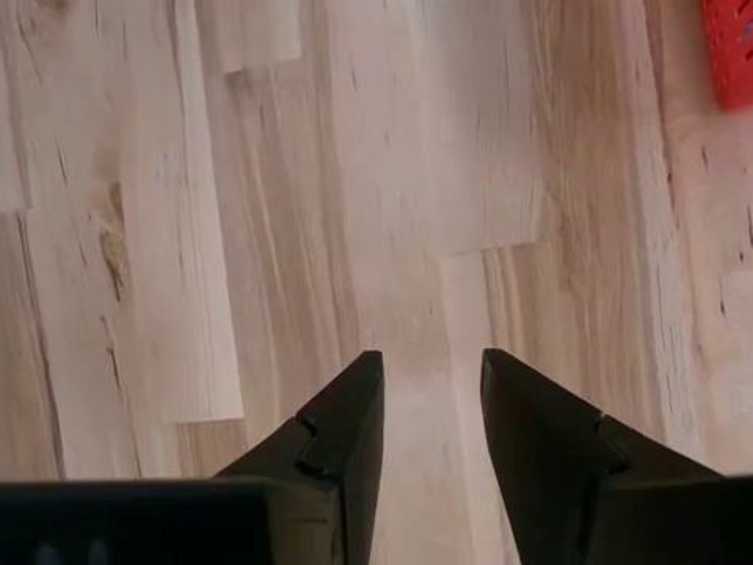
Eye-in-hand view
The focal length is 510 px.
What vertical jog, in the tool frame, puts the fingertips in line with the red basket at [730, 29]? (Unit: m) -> It's 0.076 m up.
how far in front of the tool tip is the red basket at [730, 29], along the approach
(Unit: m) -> 0.088 m or so.
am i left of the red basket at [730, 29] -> yes
